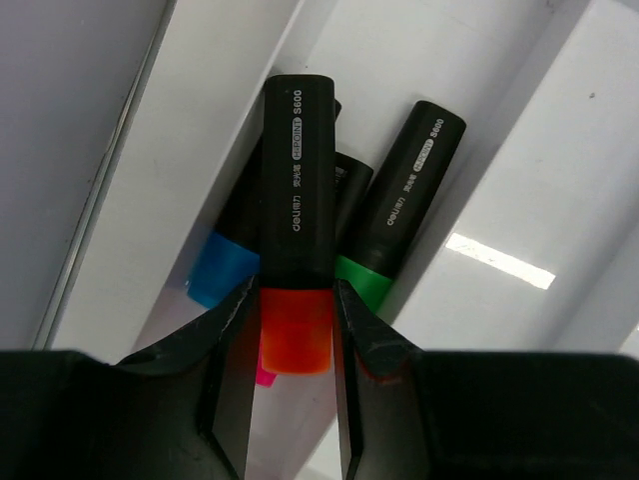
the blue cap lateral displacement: left: 3.1 cm
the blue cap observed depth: 16.4 cm
